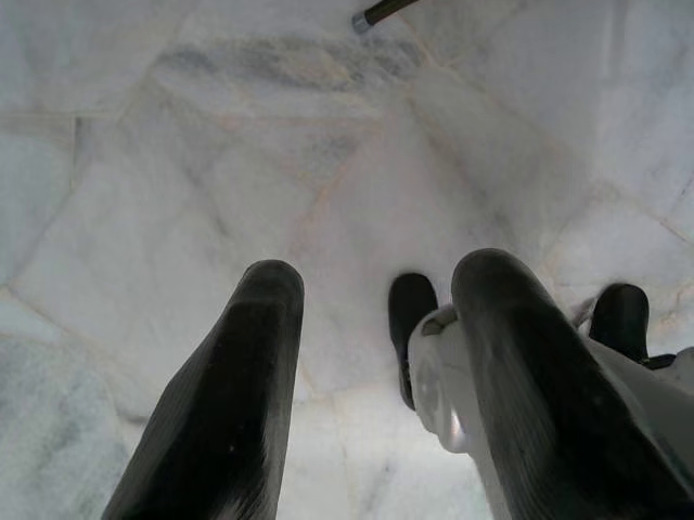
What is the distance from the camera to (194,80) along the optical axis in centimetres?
61.8

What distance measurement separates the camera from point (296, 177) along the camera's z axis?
2.029ft

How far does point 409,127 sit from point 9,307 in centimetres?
62.9

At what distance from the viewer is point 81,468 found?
63.5 centimetres

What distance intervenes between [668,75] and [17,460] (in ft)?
3.572

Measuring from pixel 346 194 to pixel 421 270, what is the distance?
5.86 inches

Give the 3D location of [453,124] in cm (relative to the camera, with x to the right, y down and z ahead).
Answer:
(14.3, -18.8, 61.6)

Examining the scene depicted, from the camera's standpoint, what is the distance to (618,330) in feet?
1.928

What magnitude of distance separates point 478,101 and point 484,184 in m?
0.117

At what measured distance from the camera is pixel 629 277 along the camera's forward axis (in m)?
0.618

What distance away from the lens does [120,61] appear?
0.619 metres

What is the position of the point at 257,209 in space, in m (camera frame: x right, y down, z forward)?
(-0.132, -0.069, 0.621)

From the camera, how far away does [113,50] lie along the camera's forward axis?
0.619 meters

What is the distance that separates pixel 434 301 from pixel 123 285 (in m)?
0.442

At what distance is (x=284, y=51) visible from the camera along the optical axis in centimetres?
61.4

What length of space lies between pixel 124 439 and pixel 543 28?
834mm

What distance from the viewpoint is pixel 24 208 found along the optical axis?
2.066ft

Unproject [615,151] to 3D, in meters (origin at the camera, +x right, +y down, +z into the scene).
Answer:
(0.374, -0.153, 0.623)
